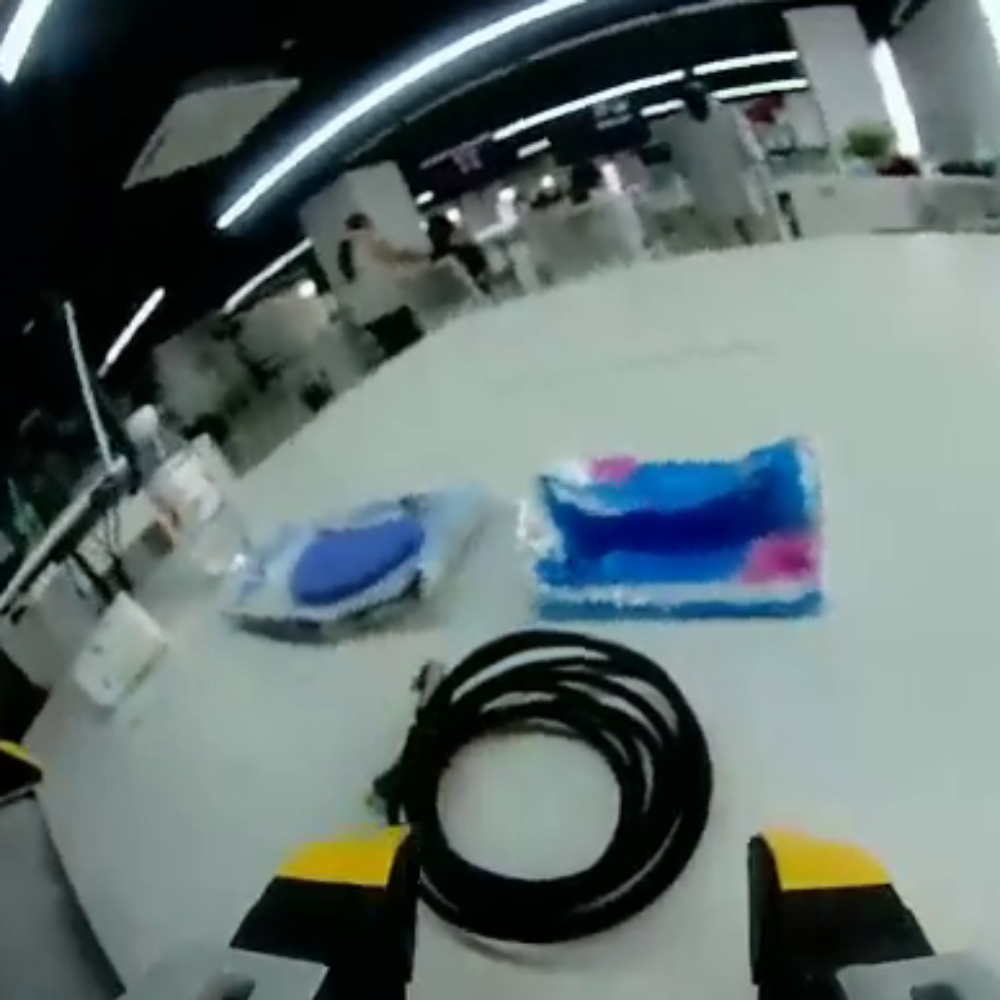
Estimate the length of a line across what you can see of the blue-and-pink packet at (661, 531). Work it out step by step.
Real span ≈ 13.3 cm
Endpoints: (524, 535), (820, 527)
Apparent span = sqrt((820 - 524)^2 + (535 - 527)^2) = 296 px
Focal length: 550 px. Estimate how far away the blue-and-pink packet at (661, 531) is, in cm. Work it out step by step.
Depth = focal length * real span / apparent span = 550 * 13.3 / 296 = 24.7 cm
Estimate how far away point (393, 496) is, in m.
0.418
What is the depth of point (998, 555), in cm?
17.5
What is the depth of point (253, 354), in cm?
411.1
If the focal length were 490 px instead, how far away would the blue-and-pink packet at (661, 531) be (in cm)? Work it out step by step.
Depth = focal length * real span / apparent span = 490 * 13.3 / 296 = 22.0 cm
